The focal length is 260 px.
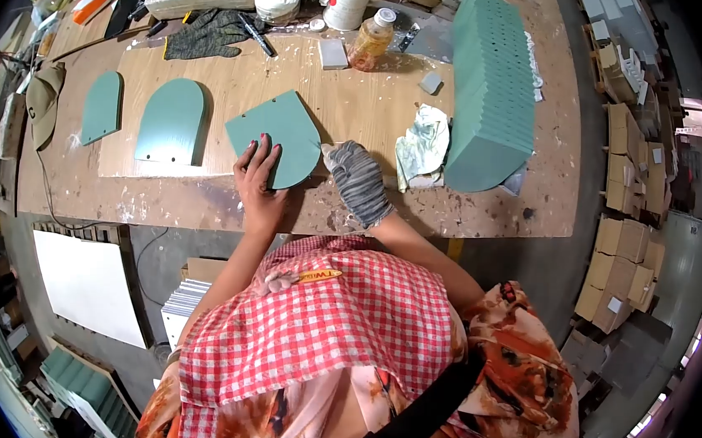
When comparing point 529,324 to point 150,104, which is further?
point 150,104

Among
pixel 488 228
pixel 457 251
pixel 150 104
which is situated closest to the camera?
pixel 150 104

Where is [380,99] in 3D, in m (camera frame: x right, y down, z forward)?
(0.060, -0.241, 0.475)

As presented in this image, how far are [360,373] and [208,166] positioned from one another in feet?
1.42

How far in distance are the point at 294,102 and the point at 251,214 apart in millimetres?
215

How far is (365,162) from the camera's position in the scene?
37.0 centimetres

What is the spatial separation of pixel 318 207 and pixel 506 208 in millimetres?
490

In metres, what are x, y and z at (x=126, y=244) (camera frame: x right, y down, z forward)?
(-1.376, 0.164, 1.119)

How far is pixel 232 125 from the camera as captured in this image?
0.41 meters

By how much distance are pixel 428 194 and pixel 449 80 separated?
0.920 ft

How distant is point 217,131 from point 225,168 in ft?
0.25

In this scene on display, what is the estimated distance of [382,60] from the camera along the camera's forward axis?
1.526ft

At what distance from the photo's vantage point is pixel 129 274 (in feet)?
3.76

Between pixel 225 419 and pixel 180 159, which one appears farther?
pixel 180 159

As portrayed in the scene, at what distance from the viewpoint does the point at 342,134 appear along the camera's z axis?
0.47 meters

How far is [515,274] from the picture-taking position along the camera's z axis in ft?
5.98

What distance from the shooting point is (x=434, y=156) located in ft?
1.49

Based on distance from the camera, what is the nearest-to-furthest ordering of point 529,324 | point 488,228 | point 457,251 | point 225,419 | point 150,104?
point 225,419, point 529,324, point 150,104, point 488,228, point 457,251

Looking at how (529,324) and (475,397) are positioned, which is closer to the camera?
(475,397)

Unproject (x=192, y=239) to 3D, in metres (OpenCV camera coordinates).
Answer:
(-0.860, 0.116, 1.202)

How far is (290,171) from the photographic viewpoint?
409 millimetres

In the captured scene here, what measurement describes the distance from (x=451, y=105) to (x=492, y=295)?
0.41 m

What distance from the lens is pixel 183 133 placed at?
1.254 feet
